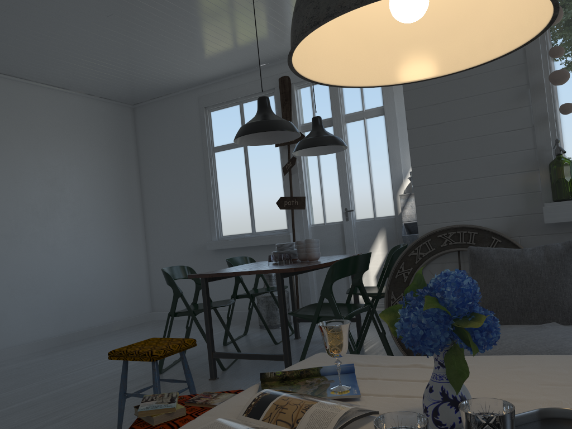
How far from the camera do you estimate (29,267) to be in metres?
6.57

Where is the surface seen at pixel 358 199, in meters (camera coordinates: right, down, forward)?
(0.97, -0.32, 6.58)

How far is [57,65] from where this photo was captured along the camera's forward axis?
6.39 meters

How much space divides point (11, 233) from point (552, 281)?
6220 millimetres

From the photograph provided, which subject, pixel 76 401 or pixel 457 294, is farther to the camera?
pixel 76 401

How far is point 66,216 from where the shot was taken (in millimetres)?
7137

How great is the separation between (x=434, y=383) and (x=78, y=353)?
234 inches

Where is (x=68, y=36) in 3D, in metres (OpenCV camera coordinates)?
(-2.46, -2.11, 5.60)

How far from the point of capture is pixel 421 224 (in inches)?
149

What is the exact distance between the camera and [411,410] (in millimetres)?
1241

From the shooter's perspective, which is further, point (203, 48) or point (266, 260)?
point (266, 260)

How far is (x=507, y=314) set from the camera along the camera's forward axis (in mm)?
2851

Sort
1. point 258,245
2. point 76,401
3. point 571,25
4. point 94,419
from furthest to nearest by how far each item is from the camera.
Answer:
point 258,245 > point 76,401 > point 94,419 > point 571,25

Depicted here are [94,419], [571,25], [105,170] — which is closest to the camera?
[571,25]

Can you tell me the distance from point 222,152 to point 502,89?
16.0 ft

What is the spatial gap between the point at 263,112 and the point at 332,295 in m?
2.01

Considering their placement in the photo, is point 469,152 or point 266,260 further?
point 266,260

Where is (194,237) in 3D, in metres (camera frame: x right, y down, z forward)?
(-1.47, 0.23, 7.90)

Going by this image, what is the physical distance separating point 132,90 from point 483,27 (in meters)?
7.18

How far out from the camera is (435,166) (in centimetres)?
372

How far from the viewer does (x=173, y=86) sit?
7.71 m

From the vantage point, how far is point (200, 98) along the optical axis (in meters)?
7.75

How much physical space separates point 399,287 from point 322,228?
3.11 meters
